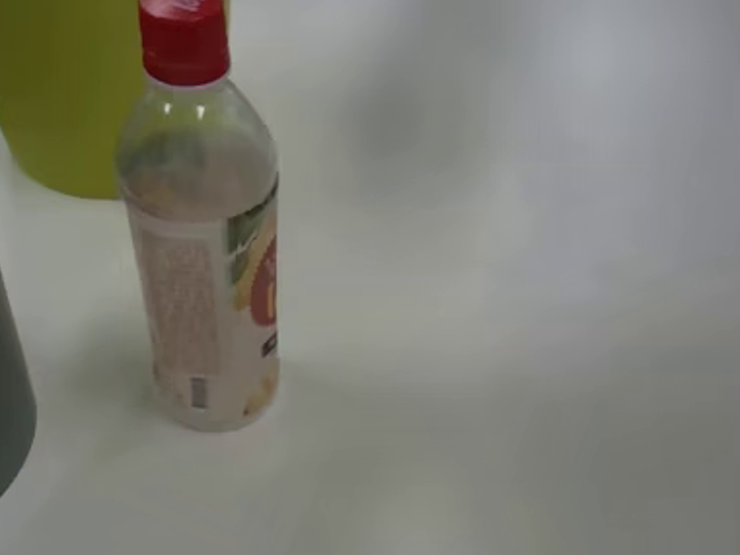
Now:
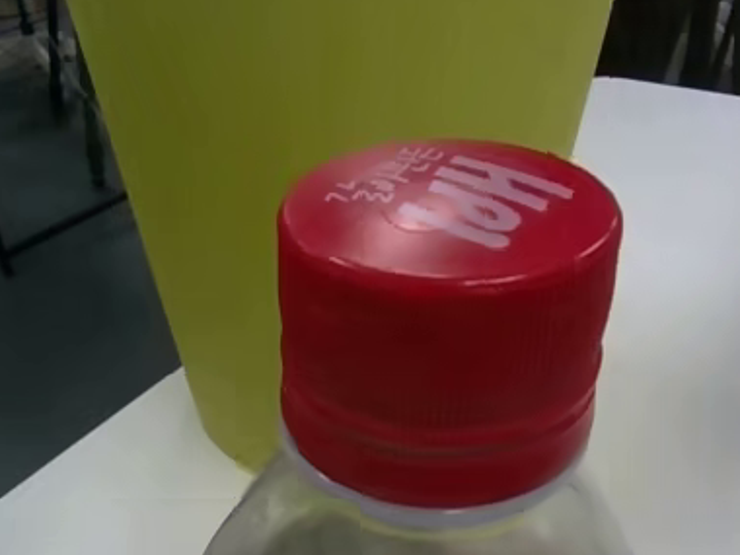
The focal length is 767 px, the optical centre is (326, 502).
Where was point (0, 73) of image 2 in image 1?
out of view
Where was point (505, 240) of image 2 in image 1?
[195, 8]
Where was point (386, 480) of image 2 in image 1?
[179, 78]
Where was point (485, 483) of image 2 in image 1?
[204, 76]
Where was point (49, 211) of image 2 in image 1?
out of view
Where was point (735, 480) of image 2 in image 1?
[368, 155]
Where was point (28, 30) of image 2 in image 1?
out of view
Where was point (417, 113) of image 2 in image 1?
out of view
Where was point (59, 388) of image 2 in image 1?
out of view
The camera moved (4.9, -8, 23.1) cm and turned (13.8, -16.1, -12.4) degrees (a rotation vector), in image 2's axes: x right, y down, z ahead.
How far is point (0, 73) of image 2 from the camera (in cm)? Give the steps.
Same point in image 1: out of view, so can't triangulate
Depth by eye: about 309.3 cm
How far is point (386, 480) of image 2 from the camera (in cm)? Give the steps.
Same point in image 1: (179, 78)
Lens distortion: small
With the camera's turn undone = (179, 78) rotated by (-13.8, 16.1, 12.4) degrees = (466, 297)
Disparity in y = 297 - 480 = -183 px
Pixels from centre = 297 - 502 = -205 px
Depth = (focal length * move down - pixels from centre * move ahead) / disparity = (767 * (-8) - (-205) * 23.1) / (-183) = (-6136 - (-4735.5)) / (-183) = -1400.5 / (-183) = 7.7 cm
